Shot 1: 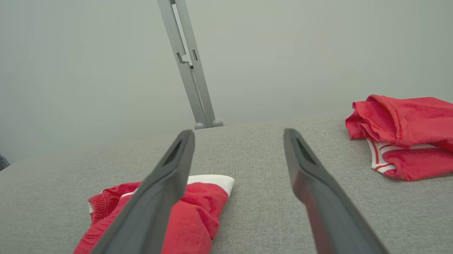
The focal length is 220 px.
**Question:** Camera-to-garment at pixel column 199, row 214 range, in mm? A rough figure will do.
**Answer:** 222 millimeters

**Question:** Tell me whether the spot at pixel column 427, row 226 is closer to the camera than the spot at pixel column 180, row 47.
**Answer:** Yes

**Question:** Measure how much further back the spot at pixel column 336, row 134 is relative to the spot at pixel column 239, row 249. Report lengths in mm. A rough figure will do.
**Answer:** 141 millimeters

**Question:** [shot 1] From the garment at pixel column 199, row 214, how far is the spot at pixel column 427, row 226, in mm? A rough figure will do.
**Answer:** 221 millimeters

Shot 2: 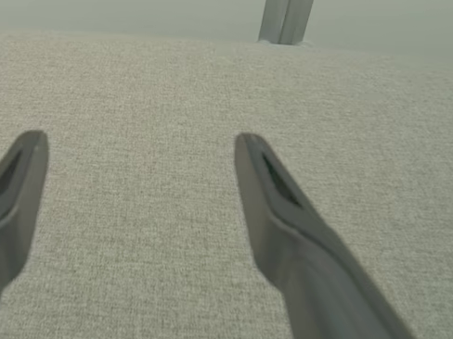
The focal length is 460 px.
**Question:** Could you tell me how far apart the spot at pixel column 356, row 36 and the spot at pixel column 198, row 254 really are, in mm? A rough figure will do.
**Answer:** 661 millimeters

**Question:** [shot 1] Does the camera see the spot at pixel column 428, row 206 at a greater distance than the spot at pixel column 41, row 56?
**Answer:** No

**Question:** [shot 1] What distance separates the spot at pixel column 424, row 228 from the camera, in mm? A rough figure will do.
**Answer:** 207 millimeters

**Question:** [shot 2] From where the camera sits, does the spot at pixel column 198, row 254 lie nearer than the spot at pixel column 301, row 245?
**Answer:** No

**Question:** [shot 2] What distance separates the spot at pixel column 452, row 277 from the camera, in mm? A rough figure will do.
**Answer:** 247 millimeters

